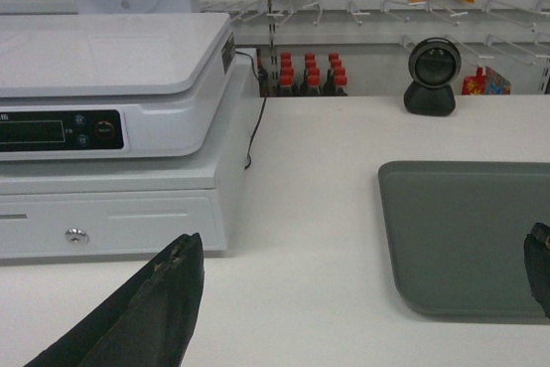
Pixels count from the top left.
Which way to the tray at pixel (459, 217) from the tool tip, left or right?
right
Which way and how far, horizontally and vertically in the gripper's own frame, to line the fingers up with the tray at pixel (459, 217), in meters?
right by 0.152 meters; down by 0.238 meters
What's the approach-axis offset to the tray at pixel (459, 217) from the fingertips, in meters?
0.296 meters
